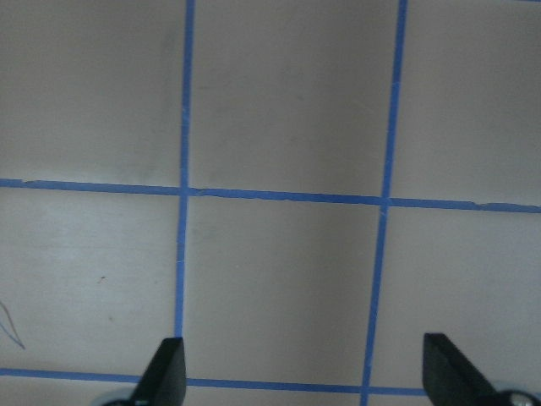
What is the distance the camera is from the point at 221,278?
0.475 meters

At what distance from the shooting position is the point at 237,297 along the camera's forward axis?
0.478 meters

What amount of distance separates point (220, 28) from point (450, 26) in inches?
10.18

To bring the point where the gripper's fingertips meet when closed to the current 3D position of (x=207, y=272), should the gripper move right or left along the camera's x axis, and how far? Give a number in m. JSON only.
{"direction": "left", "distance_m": 0.090}

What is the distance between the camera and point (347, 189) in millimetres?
462

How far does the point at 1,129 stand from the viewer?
452 mm

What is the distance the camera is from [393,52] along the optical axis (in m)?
0.443

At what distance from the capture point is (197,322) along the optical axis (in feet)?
1.581

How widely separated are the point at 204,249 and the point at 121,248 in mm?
99

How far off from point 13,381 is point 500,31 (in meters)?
0.720

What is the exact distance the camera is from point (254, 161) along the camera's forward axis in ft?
1.501

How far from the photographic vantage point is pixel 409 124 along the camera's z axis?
0.453 m

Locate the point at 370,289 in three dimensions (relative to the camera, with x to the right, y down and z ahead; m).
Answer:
(0.119, 0.105, 0.477)

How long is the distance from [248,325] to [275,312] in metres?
0.037

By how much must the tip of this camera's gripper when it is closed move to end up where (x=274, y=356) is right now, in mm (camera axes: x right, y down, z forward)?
(-9, 133, 327)

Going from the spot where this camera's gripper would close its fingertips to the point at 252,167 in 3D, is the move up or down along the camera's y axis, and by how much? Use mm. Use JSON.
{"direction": "up", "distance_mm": 100}

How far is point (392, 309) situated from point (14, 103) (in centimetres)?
50.6

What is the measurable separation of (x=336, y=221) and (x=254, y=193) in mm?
103

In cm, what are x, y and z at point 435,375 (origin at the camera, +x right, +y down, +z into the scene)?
(5.6, 5.9, 13.4)

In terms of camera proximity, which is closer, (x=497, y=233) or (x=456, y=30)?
(x=456, y=30)

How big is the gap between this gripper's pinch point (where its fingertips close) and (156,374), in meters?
0.063

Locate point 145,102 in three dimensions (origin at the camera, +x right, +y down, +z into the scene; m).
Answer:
(-0.144, -0.115, 0.449)

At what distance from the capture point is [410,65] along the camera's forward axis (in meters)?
0.445
